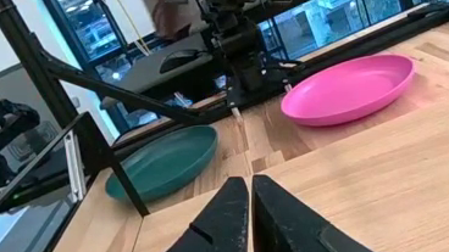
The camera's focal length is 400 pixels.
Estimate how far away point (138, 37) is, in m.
3.464
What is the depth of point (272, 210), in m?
0.082
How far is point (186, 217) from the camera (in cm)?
42.3
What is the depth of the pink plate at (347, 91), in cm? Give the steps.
True span ≈ 19.2 cm
Edge pixels: (283, 113), (412, 70)
Span in the image = √((412 − 283)² + (113 − 70)²) = 136 px
Depth = focal length × true span ÷ span in the image = 400 × 19.2 ÷ 136 = 56.5 cm
